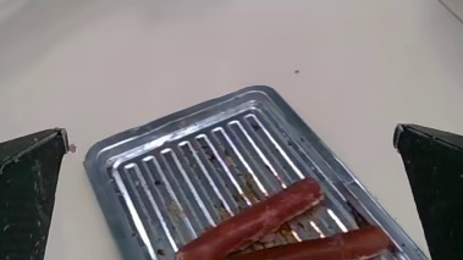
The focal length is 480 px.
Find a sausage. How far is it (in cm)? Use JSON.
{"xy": [263, 219], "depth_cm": 25.0}
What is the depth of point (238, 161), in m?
0.29
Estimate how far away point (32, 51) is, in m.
0.39
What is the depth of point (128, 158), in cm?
30.0
